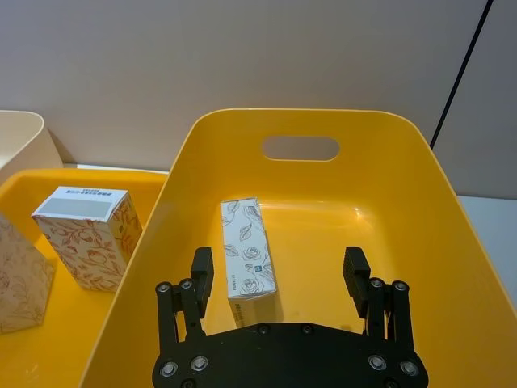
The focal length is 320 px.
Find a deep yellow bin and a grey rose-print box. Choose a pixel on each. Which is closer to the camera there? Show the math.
Deep yellow bin: pixel (383, 198), depth ≈ 33.6 cm
Grey rose-print box: pixel (250, 276), depth ≈ 23.1 cm
Depths: 23.1 < 33.6
Answer: grey rose-print box
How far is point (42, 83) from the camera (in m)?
0.371
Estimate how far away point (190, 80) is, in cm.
33.7
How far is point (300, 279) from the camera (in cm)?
30.7
